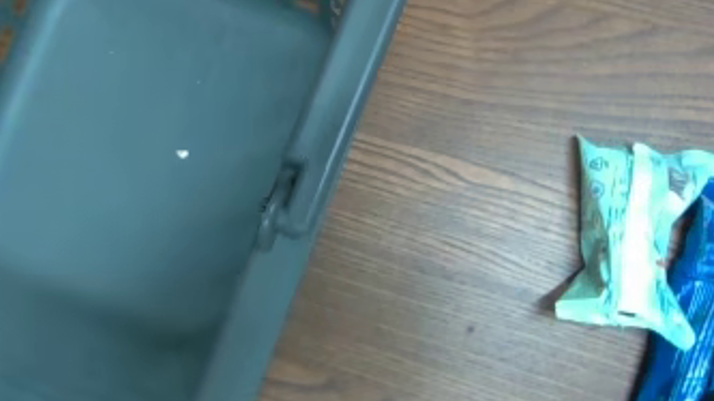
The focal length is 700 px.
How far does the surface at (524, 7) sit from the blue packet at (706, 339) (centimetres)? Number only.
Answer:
23.8
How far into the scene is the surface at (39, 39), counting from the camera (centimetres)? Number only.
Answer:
46.3
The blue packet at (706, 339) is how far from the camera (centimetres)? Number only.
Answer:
42.2
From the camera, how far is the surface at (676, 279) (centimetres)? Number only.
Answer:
42.8
